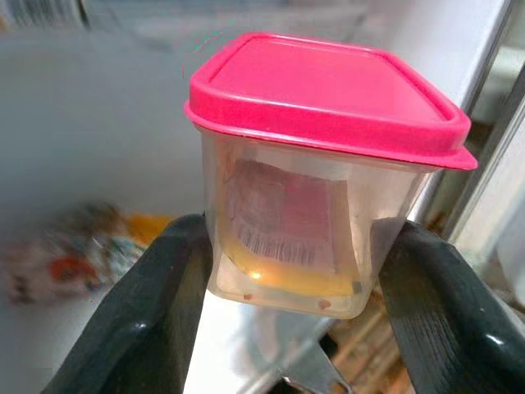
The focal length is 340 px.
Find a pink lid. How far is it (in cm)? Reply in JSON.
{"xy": [308, 93], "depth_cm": 6.9}
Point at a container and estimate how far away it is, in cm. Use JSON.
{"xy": [326, 135], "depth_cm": 6.4}
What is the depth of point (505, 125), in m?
0.249
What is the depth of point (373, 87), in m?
0.084
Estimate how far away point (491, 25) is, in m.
0.234
